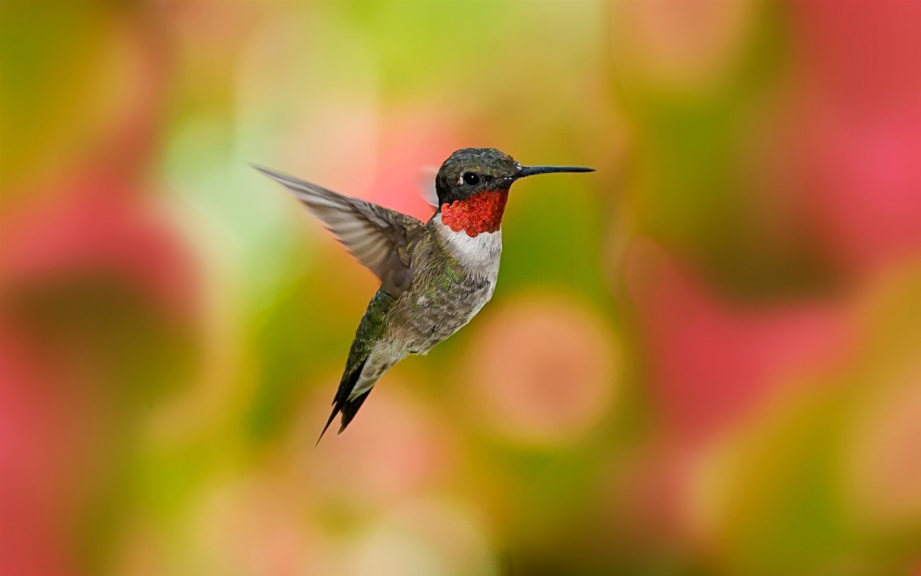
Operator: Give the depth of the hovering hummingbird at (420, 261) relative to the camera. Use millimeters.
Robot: I'd say 251 millimeters.
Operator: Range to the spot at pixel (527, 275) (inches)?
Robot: Estimated at 12.2 inches.
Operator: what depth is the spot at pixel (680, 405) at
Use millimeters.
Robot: The camera is 317 millimeters from the spot at pixel (680, 405).
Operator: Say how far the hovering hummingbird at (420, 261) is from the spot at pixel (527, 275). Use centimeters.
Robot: The distance is about 6.4 centimeters.
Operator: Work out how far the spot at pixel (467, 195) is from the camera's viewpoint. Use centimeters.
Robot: That's 23.8 centimeters.
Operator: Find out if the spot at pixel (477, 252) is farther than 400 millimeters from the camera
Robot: no
